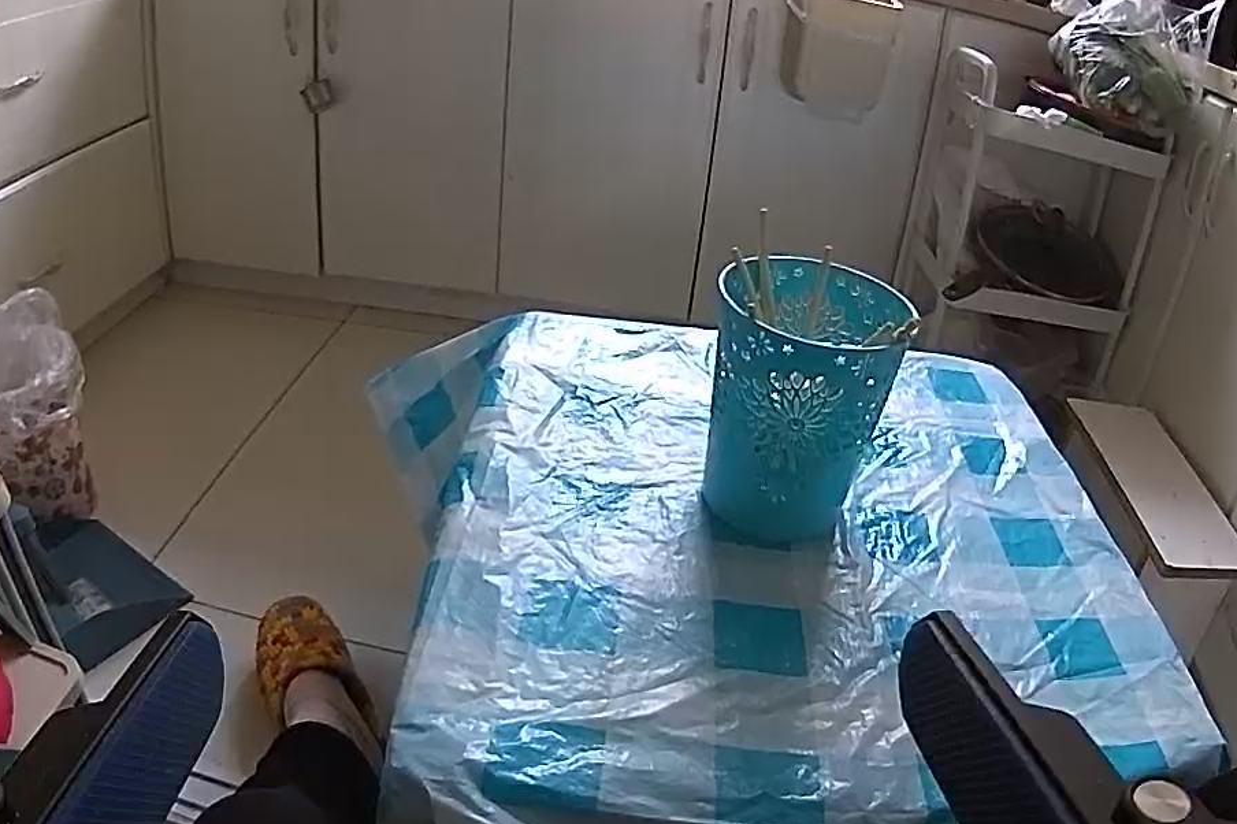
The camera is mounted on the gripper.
Input: Find a checked tablecloth and give the pixel. Not visible? Then just say "null".
Output: (782, 659)
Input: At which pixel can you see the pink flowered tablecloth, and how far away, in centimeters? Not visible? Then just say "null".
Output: null
Input: Estimate the teal perforated holder's real width, not how big it looks in the image. (in centimeters)
Not visible? Then just say "null".
Output: about 10.8 centimeters
